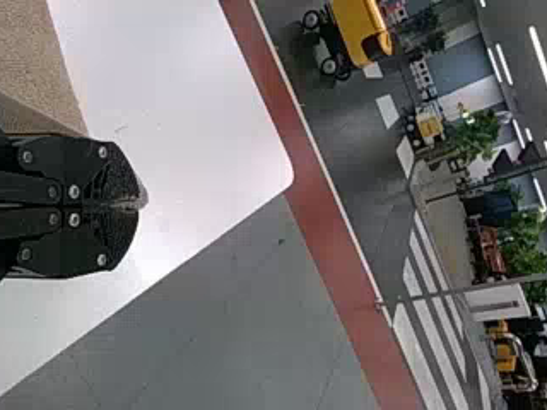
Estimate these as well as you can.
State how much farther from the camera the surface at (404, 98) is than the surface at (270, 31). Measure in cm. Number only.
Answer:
675
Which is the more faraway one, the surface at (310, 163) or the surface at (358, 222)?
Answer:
surface at (358, 222)
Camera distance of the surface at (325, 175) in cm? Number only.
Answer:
320
